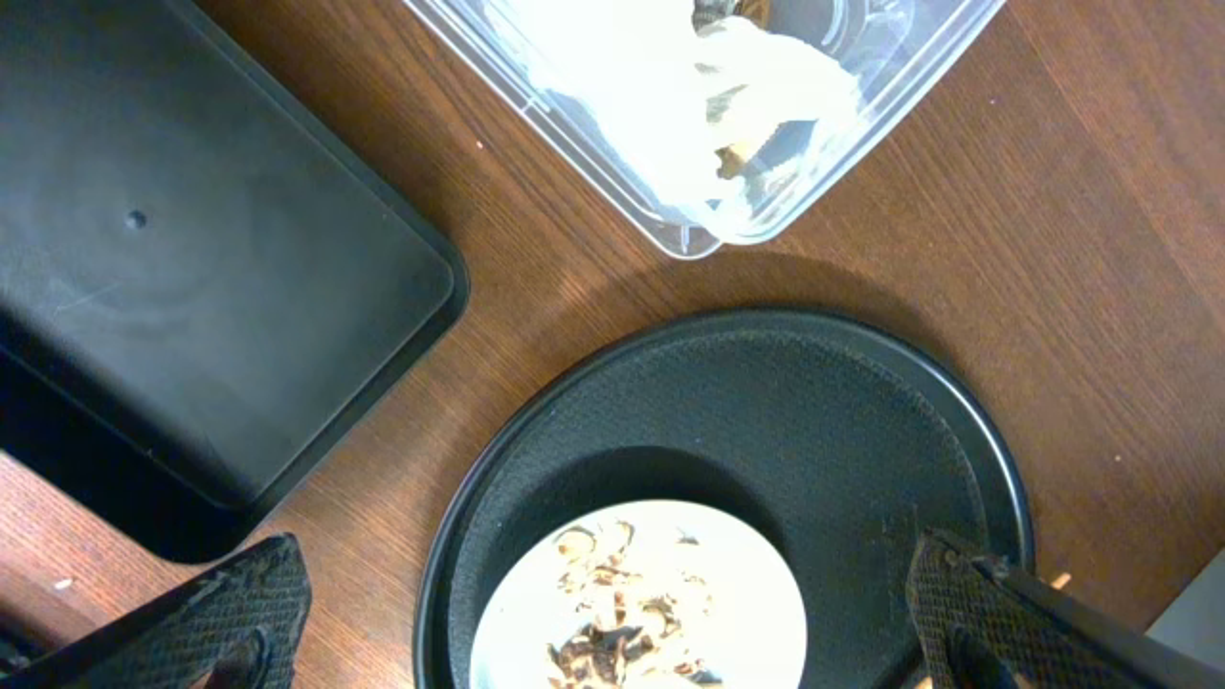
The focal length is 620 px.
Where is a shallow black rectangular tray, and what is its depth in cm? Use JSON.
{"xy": [236, 286], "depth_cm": 29.1}
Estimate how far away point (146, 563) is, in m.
0.303
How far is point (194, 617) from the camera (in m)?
0.070
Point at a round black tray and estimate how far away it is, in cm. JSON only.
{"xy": [772, 414], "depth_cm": 34.8}
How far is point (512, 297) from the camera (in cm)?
31.7
